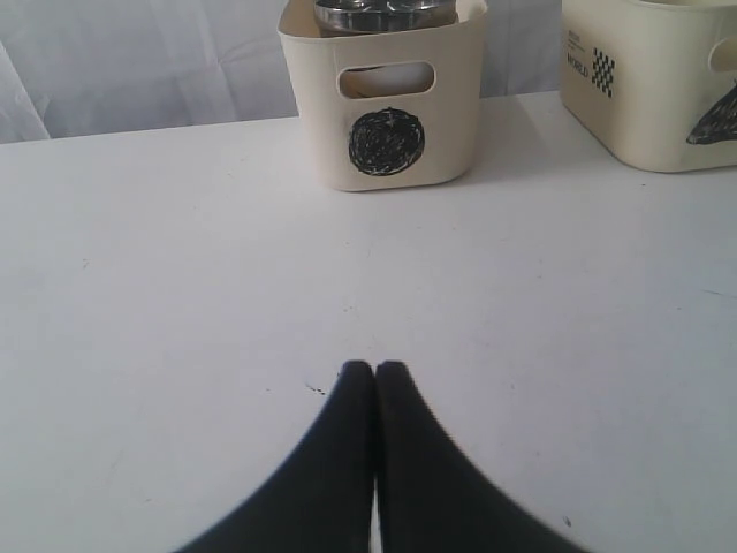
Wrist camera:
Can you tell if the spot at <58, 378> is closer to the camera than the spot at <220, 455>?
no

The spot at <58, 378> and the spot at <493, 174>: distance? Answer in centimeters.
39.3 centimeters

I'd like the distance from the camera to the spot at <593, 444>. Answer in centimeters.
28.7 centimeters

Guess how far the spot at <309, 58> is from the lens. Answer in centimeters.
44.5 centimeters

What's the depth of the spot at <493, 174> in this frame? Answer in centimeters.
53.9 centimeters

The spot at <569, 467>: more than 55 centimeters from the lens or not?
no

i need the depth for the spot at <460, 343>
Answer in centimeters.
35.4 centimeters

